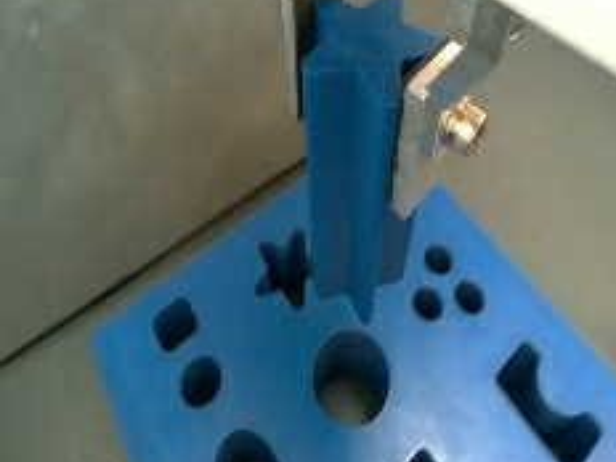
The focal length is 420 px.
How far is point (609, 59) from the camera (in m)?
0.067
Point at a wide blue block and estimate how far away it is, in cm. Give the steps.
Pixel: (205, 378)
Opposite edges: (102, 371), (609, 371)
Size in pixels = 609 - 102 = 507 px
Real size ≈ 28.4 cm
Distance = focal length × real size / size in pixels = 420 × 28.4 / 507 = 23.5 cm
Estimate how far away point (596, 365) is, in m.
0.235
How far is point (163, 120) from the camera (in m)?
0.315
